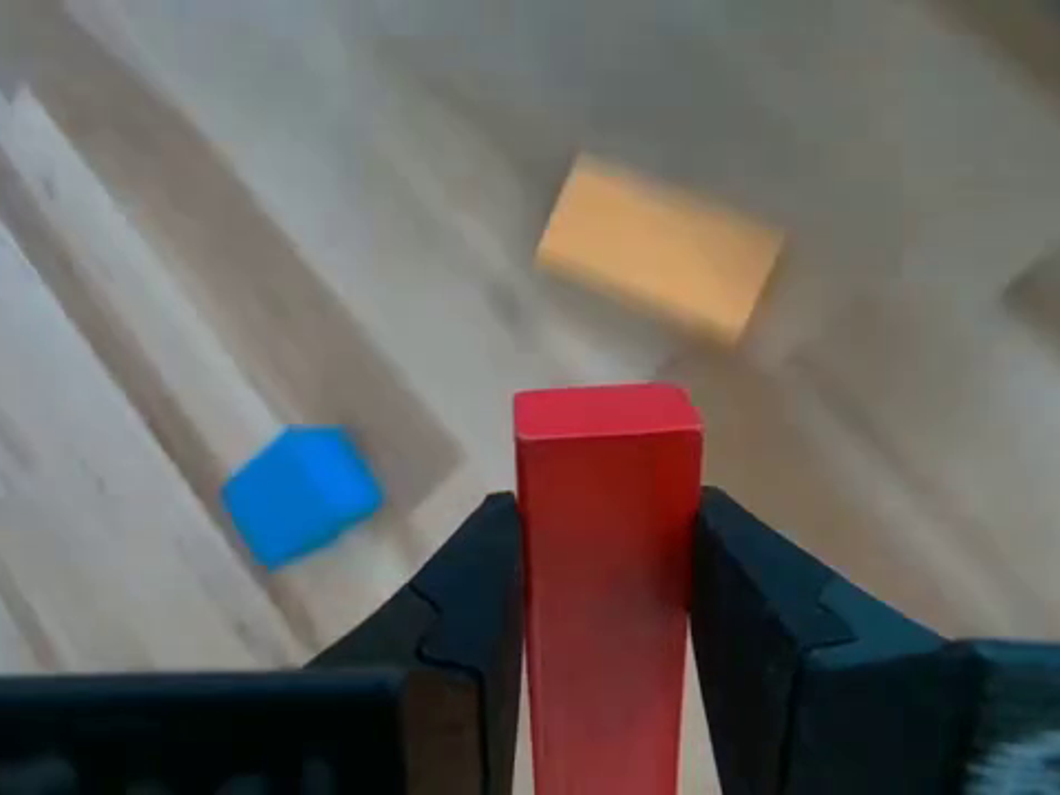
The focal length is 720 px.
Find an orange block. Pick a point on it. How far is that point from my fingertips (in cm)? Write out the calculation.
Where the fingertips would meet: at (594, 522), depth ≈ 10.9 cm
Orange block: at (661, 246), depth ≈ 19.4 cm
Ahead = object depth - fingertip depth = 19.4 - 10.9 = 8.5 cm
Right of the fingertips ≈ 2.6 cm
Down from the fingertips ≈ -6.0 cm
Total distance = √(ahead² + right² + down²) = √(8.5² + 2.6² + (-6.0)²) = 10.7 cm
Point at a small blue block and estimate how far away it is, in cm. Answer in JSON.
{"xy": [297, 491], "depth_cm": 20.9}
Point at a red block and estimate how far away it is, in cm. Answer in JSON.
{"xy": [608, 550], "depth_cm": 9.7}
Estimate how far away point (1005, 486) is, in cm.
18.5
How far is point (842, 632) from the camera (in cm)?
6.4
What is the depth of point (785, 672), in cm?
6.0
